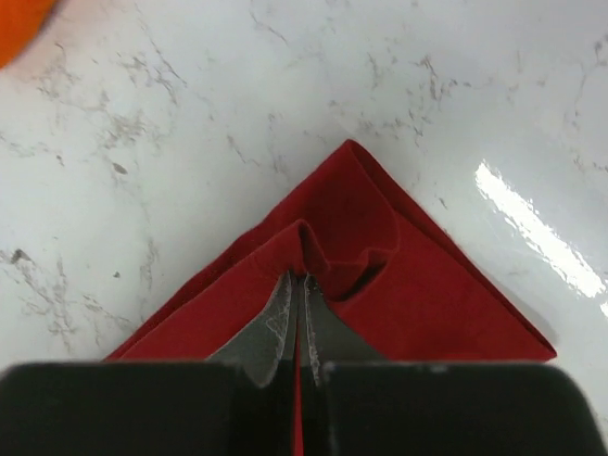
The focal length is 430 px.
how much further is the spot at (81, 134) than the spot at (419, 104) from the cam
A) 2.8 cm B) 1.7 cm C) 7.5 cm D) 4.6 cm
C

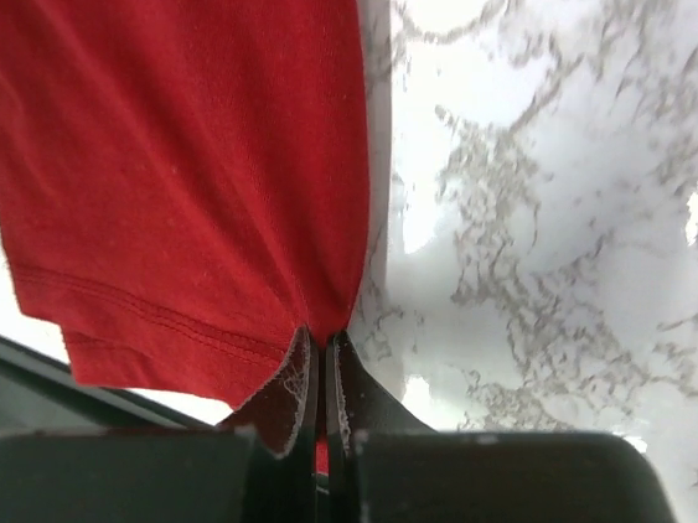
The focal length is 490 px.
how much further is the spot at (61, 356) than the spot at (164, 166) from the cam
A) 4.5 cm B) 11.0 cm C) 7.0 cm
B

